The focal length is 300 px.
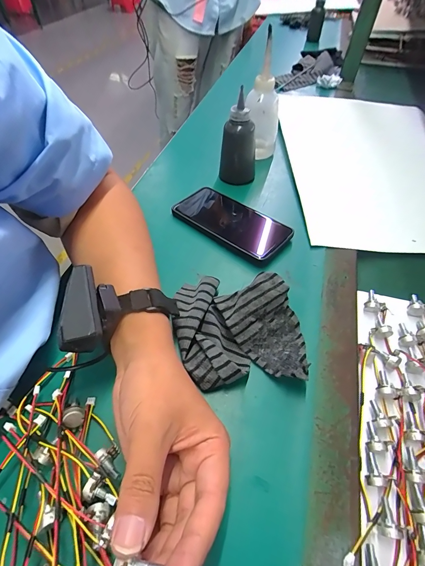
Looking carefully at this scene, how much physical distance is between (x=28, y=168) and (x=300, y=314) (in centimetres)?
29.4

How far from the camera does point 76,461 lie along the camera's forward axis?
223 millimetres

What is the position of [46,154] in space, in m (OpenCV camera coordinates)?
(-0.140, -0.108, 0.251)

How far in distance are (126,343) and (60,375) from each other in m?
0.083

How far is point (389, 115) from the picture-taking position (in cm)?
76.9

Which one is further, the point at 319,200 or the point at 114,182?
the point at 319,200

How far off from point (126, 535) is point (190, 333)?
0.543 ft

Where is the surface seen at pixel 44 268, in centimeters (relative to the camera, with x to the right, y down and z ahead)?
(-17.8, -1.6, 31.5)

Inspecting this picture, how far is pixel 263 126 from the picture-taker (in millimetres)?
530

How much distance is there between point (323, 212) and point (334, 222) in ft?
0.224

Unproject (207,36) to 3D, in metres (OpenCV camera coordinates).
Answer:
(-0.016, -0.834, 1.007)

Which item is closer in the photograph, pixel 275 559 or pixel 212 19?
pixel 275 559

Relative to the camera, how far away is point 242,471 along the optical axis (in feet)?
0.785

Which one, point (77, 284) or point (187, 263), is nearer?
point (77, 284)

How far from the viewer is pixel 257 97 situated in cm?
48.5

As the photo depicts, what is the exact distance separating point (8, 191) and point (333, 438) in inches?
13.59

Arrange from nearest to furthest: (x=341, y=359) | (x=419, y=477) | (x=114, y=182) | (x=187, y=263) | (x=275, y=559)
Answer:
(x=275, y=559) → (x=419, y=477) → (x=341, y=359) → (x=114, y=182) → (x=187, y=263)

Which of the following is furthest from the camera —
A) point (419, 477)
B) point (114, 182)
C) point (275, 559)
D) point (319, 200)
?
point (319, 200)

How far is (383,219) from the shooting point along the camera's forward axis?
1.184 metres

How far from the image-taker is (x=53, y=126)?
24.7cm

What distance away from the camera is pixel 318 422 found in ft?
0.867

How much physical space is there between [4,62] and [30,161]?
6.7cm

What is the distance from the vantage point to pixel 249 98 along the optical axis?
0.505 meters
